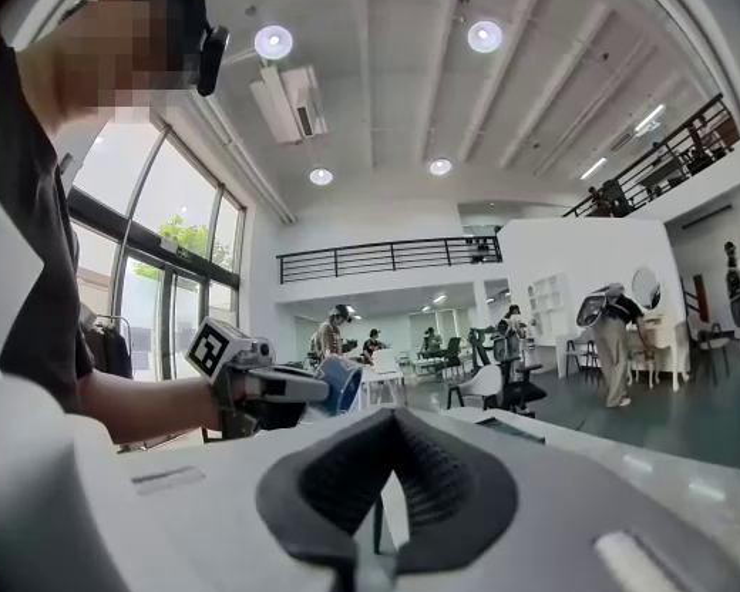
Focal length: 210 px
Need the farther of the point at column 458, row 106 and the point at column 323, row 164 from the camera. point at column 323, row 164
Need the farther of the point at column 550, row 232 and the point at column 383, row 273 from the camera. point at column 383, row 273
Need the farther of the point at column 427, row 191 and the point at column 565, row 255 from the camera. point at column 427, row 191
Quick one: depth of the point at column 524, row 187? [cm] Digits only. 563
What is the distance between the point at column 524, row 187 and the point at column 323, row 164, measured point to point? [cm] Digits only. 638
